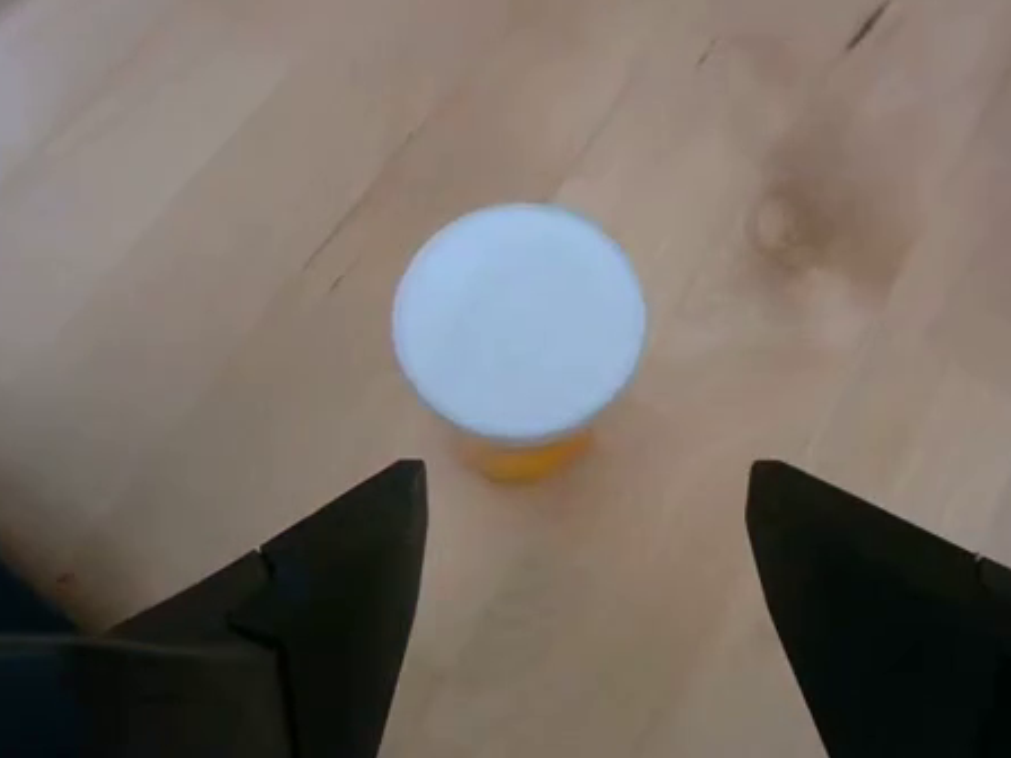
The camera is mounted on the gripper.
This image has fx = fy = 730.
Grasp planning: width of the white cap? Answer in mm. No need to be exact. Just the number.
44

